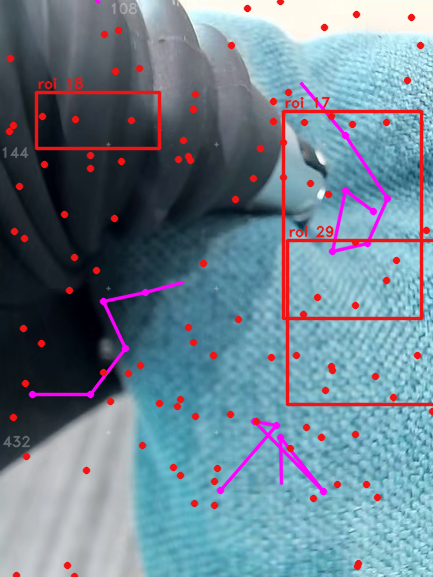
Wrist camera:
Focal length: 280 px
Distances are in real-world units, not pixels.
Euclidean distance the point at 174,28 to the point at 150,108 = 21 mm.
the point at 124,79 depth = 59 mm.
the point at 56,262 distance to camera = 65 mm.
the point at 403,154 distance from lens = 88 mm.
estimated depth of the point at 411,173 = 90 mm.
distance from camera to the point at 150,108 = 65 mm.
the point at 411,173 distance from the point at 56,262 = 104 mm.
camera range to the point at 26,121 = 49 mm.
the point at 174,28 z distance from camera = 67 mm.
